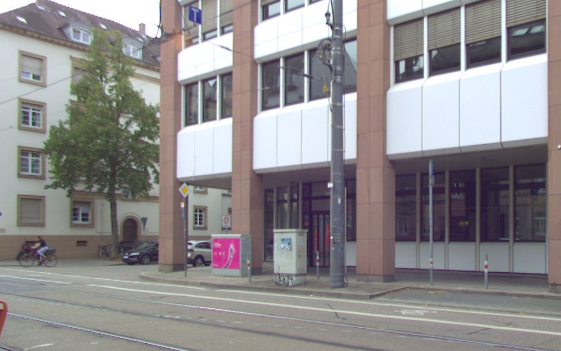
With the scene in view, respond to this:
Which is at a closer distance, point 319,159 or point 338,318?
point 338,318

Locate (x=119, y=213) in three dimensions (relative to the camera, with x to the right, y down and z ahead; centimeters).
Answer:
(-1226, 295, 4413)

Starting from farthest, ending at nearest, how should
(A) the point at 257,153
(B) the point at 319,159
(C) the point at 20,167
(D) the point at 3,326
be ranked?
(C) the point at 20,167 → (A) the point at 257,153 → (B) the point at 319,159 → (D) the point at 3,326

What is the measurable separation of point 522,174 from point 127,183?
2778cm

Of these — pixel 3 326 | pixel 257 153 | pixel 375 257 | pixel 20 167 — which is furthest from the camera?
pixel 20 167

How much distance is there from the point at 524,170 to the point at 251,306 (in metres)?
13.2

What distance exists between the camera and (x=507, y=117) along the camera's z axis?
46.6ft

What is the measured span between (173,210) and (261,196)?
4888mm

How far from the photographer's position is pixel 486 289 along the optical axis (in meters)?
14.0

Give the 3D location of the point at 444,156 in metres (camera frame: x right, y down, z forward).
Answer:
(4.83, -0.55, 15.86)

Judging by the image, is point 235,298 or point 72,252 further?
point 72,252

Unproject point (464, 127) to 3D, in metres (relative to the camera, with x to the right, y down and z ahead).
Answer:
(5.11, -1.31, 15.00)

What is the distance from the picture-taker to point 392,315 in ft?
35.1

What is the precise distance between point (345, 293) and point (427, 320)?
4.96 m

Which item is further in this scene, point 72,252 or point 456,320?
point 72,252

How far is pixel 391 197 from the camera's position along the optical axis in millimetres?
16876

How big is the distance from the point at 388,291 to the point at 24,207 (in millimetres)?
32141

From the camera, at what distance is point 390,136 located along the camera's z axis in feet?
54.9

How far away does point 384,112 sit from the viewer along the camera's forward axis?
16.9 meters

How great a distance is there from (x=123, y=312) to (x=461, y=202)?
1303 cm

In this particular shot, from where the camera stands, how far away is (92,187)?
1687 inches

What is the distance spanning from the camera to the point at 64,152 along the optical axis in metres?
35.7

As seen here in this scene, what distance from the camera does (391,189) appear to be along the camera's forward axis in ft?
55.4
